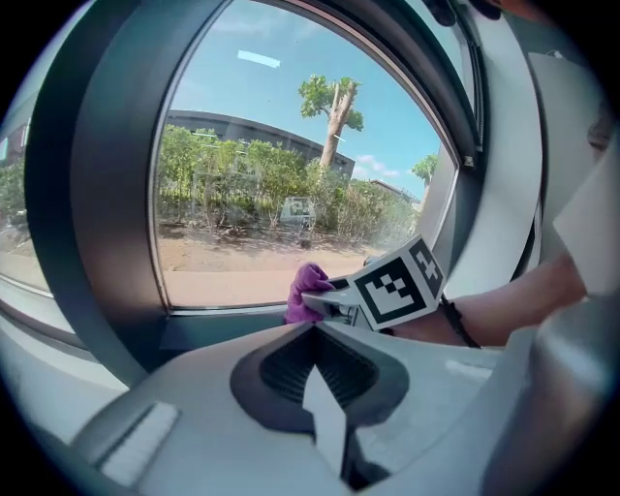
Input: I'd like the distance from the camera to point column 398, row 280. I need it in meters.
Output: 0.112
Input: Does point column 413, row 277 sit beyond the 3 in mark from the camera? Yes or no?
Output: yes
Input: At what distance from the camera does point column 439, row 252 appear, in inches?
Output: 20.4
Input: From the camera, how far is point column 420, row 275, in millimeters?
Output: 102
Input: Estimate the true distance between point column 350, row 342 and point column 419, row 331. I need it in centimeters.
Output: 11.8
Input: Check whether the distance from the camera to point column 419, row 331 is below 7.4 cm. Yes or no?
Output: no
